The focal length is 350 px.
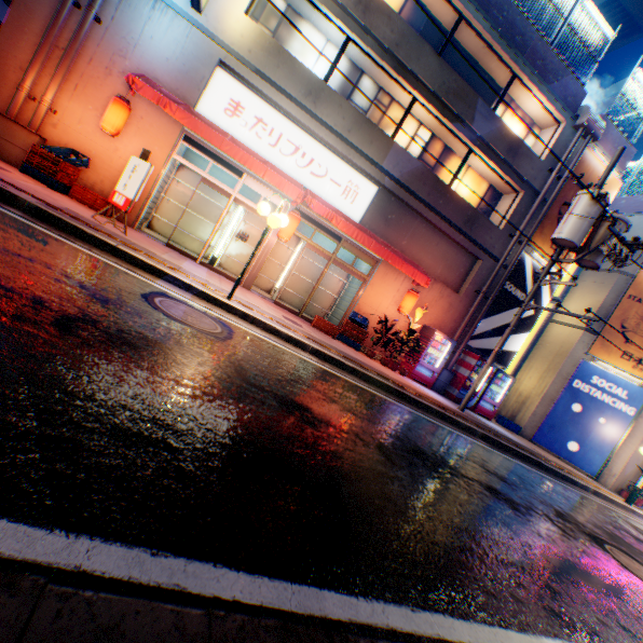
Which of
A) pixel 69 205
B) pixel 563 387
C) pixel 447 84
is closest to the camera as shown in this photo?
pixel 69 205

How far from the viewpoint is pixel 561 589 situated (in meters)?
3.18

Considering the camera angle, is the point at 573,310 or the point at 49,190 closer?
the point at 49,190

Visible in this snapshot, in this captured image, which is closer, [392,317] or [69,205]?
[69,205]

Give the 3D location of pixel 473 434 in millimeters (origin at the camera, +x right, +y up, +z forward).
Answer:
(4077, -3044, 9437)

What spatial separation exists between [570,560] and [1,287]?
6393mm

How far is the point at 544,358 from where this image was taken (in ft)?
56.0

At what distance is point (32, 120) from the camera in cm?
846

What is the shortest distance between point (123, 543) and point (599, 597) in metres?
4.55

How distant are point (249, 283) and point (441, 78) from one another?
9.37 meters

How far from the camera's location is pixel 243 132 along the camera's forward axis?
10396mm

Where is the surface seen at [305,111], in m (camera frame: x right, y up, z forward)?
(-0.50, 6.45, 10.57)

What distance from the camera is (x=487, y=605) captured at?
230 cm

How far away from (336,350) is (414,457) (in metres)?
4.66

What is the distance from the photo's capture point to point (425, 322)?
13599 mm

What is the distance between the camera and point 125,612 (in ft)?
3.64

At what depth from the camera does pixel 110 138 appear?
9.27m

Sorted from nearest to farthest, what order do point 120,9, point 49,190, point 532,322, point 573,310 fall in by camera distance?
point 49,190 → point 120,9 → point 532,322 → point 573,310

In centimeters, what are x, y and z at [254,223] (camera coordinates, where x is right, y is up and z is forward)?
(-251, 360, 1267)

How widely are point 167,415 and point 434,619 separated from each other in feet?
6.44

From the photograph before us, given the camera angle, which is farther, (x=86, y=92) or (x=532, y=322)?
(x=532, y=322)

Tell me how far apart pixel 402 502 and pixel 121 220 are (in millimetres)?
10371

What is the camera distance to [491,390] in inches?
589
